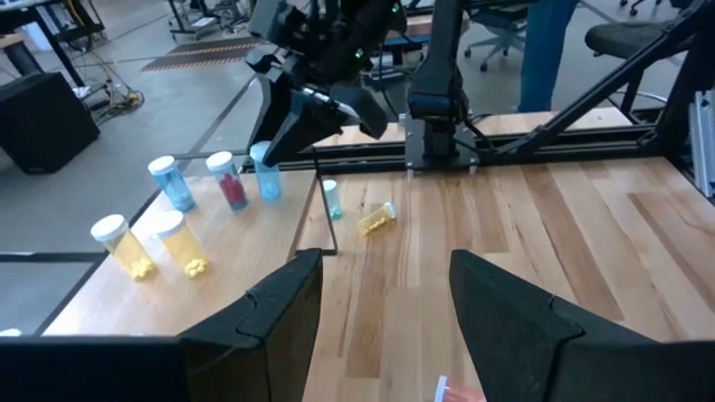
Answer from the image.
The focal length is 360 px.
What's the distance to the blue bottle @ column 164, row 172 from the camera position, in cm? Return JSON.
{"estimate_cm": 37.6}

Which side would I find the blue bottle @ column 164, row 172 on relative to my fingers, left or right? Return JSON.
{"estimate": "left"}

